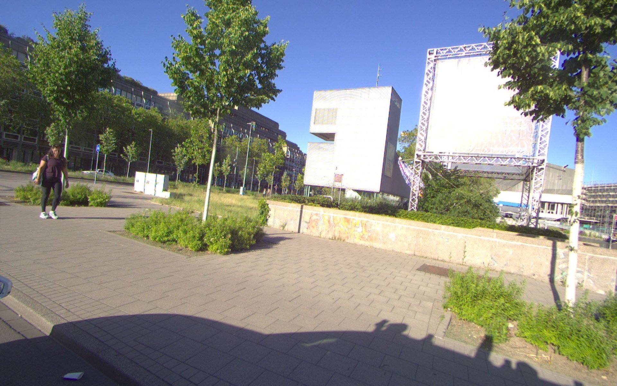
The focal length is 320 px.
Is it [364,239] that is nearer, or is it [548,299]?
[548,299]

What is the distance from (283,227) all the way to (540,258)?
7.25m

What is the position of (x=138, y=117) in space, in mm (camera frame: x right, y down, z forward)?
(-34004, -16023, 63117)

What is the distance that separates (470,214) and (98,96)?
15784 mm

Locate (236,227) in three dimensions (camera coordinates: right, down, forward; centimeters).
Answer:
(-167, 57, 720)

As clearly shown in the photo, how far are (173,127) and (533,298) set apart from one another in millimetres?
75040

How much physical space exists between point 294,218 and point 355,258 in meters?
3.88

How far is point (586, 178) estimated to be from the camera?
4149mm

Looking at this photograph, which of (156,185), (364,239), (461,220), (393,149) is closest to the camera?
(364,239)

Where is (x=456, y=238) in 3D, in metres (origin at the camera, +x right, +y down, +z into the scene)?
(3.84, 0.94, 8.32)

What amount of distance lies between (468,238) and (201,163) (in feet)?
82.4

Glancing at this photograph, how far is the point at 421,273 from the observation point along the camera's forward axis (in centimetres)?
667

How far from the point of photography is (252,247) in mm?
7381

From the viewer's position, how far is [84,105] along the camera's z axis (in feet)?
36.6

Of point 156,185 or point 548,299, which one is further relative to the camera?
point 156,185

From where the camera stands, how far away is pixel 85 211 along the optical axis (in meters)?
9.63

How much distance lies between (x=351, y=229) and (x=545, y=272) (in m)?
4.88

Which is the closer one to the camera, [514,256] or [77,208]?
[514,256]

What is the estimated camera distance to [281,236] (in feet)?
30.3

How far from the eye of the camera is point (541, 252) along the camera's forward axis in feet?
24.4

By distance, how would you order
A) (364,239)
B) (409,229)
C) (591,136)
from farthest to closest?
(364,239), (409,229), (591,136)

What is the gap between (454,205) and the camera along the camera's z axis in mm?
14828

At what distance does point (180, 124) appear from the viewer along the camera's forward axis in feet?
235
